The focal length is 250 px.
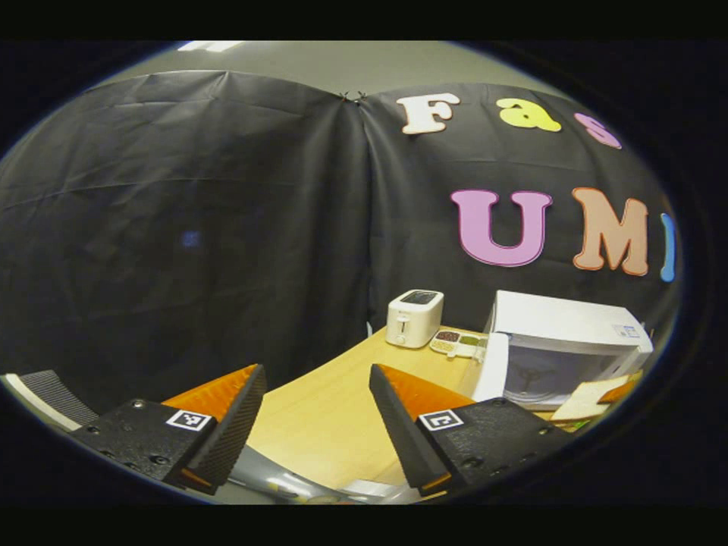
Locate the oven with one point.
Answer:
[561,341]

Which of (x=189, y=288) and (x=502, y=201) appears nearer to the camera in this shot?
(x=189, y=288)

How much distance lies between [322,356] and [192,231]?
68.7 centimetres

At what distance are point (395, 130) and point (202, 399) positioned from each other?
1007 millimetres

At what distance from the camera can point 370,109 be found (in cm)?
80.1

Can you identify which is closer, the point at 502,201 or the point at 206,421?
the point at 206,421

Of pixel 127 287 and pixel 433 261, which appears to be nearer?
pixel 127 287

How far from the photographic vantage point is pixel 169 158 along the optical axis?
0.377m

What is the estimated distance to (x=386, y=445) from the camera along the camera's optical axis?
1.035ft

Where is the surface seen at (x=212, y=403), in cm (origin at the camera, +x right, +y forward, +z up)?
(-6.2, 7.5, -6.5)

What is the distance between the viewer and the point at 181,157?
40.1 cm

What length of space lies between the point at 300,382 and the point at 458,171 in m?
0.838

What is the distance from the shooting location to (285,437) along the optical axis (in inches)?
12.29

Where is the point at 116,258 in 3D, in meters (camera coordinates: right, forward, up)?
(-0.537, 0.319, 0.041)

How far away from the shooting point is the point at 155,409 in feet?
0.161

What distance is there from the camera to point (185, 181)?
0.425m

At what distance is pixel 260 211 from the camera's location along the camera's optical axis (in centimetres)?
59.9

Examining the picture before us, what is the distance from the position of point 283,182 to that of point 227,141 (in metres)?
0.221
